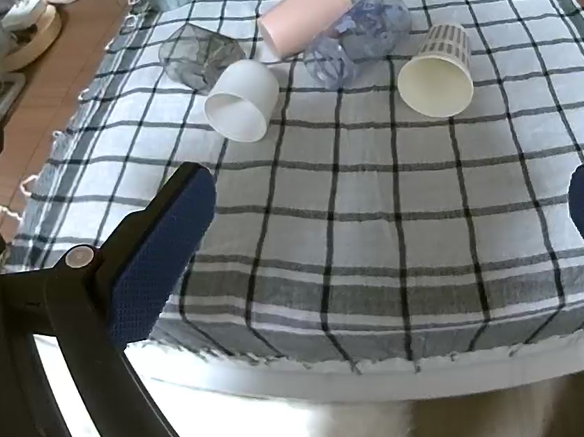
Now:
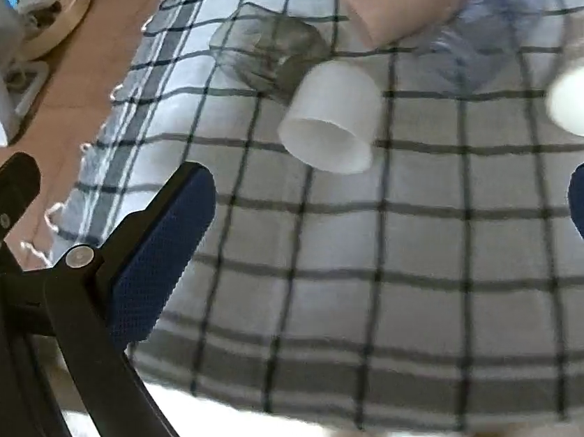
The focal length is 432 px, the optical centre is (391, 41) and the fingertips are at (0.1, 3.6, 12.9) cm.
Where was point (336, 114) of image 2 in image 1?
[242, 92]
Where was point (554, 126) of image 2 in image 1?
[408, 109]
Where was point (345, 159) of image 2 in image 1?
[249, 130]
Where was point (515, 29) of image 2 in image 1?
[381, 40]
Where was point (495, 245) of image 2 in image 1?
[354, 189]
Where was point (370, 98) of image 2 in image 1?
[271, 88]
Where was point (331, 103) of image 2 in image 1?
[239, 86]
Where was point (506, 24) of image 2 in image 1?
[374, 36]
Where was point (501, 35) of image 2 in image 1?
[370, 45]
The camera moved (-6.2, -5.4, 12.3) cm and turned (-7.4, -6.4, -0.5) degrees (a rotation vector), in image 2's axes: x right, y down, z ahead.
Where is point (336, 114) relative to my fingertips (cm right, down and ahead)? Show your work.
Same point in image 1: (242, 92)
Lens distortion: small
With the camera's turn undone = (242, 92) rotated by (7.4, 6.4, 0.5) degrees = (295, 34)
Parallax in y = 34 - 114 = -80 px
Pixels from centre = 34 - 41 = -7 px
Depth = (focal length * move down - pixels from centre * move ahead) / parallax = (432 * (-5.4) - (-7) * 12.3) / (-80) = (-2332.8 - (-86.1)) / (-80) = -2246.7 / (-80) = 28.1 cm
Right of the camera = (x - centre x) * depth / focal length = (336 - 391) * 28.1 / 432 = -3.6 cm
Down from the camera = (y - centre y) * depth / focal length = (114 - 41) * 28.1 / 432 = 4.7 cm
Offset = (right, down, depth) - fingertips = (-3.6, 4.7, 28.1) - (0.1, 3.6, 12.9) = (-3.7, 1.1, 15.2) cm
If I closed now, would that point be between the fingertips? no
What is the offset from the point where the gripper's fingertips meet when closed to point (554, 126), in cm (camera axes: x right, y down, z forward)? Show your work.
Same point in image 1: (408, 109)
Lens distortion: too large to triangulate
Depth ~ 32.0 cm
Right of the camera ~ 12.9 cm
Down from the camera ~ 6.7 cm
Offset = (right, down, depth) - fingertips = (12.9, 6.7, 32.0) - (0.1, 3.6, 12.9) = (12.8, 3.1, 19.1) cm
If I closed now, would that point be between the fingertips? no
